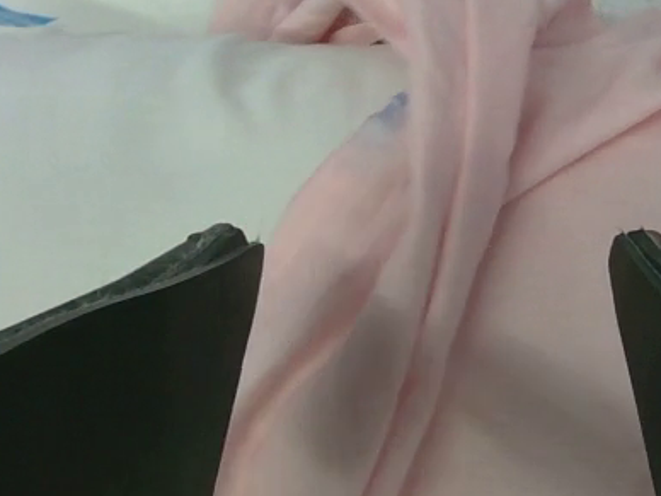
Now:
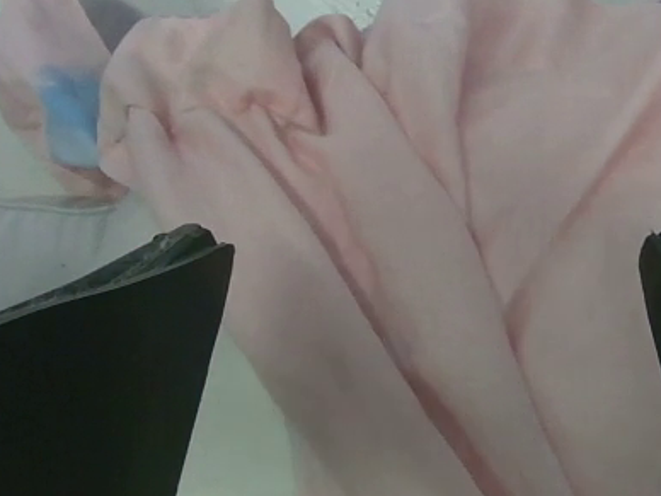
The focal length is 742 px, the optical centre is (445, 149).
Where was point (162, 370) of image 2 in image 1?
on the gripper
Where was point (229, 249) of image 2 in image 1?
on the gripper
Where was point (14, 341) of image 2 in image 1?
on the gripper
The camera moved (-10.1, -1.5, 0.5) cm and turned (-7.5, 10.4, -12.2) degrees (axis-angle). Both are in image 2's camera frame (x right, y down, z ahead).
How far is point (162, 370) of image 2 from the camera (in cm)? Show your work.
Same point in image 1: it moves with the camera, so can't triangulate
Depth by eye ≈ 11.6 cm
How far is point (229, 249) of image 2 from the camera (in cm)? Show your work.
Same point in image 1: it moves with the camera, so can't triangulate
Depth by eye ≈ 15.1 cm
